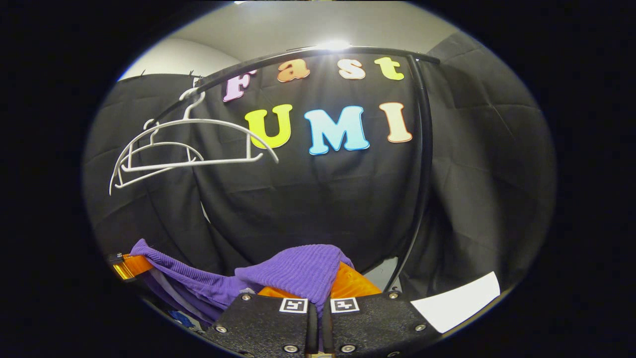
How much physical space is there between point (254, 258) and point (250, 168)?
779 mm

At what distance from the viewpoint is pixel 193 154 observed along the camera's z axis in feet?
2.956

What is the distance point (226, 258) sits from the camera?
38.82 inches

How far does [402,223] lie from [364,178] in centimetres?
50.0

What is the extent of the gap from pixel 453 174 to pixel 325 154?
75.8 cm

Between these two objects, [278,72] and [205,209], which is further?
[205,209]

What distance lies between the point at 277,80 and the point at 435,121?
1088 millimetres

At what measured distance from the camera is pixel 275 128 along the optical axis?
3.093 ft

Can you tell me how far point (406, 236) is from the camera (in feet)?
3.323

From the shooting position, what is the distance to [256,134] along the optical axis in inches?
37.34

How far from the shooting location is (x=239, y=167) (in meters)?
0.949

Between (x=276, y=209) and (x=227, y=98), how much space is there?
0.999 m

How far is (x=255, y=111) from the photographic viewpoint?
3.017ft

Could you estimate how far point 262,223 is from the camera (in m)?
0.984

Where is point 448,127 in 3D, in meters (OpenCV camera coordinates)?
(0.742, -0.361, 0.627)

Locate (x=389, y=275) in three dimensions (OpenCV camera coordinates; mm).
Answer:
(541, 800, 940)

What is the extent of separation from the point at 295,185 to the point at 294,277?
2.857 feet

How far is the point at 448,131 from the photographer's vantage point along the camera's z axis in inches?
24.89

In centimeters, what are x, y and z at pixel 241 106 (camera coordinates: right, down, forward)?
(-54.9, -62.2, 91.1)
